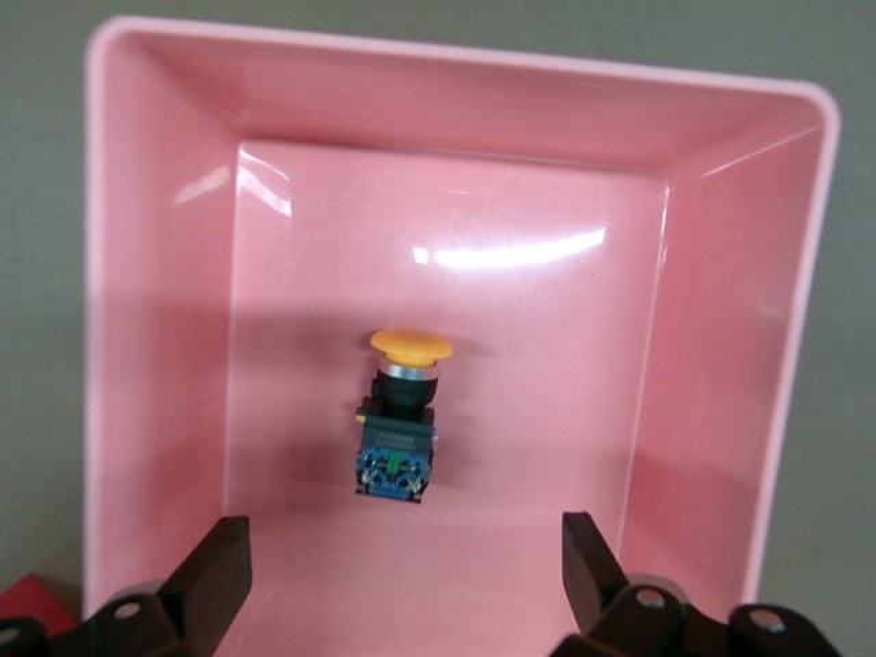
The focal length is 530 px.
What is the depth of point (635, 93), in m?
0.178
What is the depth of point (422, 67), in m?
0.175
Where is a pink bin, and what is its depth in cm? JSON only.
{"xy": [600, 225], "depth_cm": 26.7}
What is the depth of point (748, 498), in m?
0.192
